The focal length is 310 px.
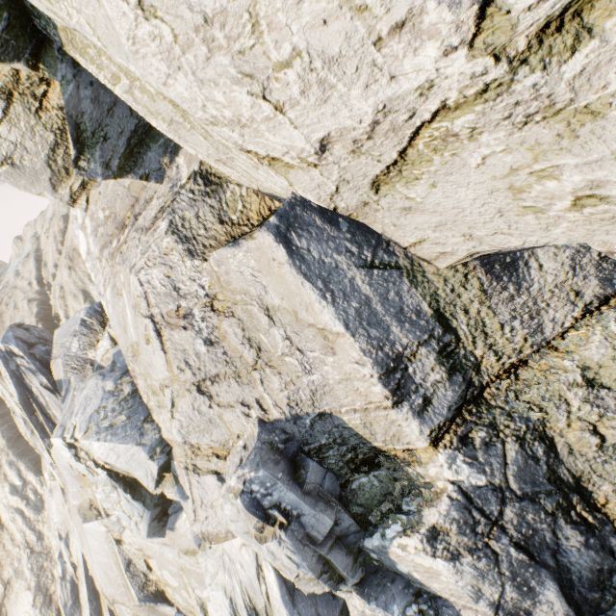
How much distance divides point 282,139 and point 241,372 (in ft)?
17.7

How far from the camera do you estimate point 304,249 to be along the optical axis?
18.6 ft

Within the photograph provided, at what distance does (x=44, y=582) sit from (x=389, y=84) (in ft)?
96.8

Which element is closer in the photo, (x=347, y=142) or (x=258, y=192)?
(x=347, y=142)

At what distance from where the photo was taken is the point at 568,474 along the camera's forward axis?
5910mm

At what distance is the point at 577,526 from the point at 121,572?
1696cm

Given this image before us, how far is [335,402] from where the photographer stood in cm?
678

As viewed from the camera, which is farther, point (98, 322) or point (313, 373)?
point (98, 322)

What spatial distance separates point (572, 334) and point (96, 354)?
1458 centimetres

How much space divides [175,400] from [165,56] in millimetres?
7868

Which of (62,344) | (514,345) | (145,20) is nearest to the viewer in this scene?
(145,20)

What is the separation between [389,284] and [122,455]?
33.1 feet

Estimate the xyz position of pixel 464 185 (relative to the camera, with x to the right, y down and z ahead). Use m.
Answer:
(2.02, -1.58, 3.97)

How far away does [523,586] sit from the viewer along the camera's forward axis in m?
6.00

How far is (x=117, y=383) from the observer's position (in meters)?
11.0

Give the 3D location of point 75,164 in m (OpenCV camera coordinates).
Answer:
(-5.27, -3.26, 6.98)

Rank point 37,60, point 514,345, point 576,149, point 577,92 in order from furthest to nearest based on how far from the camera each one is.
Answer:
point 37,60
point 514,345
point 576,149
point 577,92

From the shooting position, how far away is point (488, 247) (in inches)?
181

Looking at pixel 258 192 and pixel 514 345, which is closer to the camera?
pixel 514 345

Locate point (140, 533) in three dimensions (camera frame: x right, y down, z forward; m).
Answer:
(-5.88, 7.90, 10.78)

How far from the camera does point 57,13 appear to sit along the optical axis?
435cm

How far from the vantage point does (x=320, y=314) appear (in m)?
5.80

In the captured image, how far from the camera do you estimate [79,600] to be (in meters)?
16.5
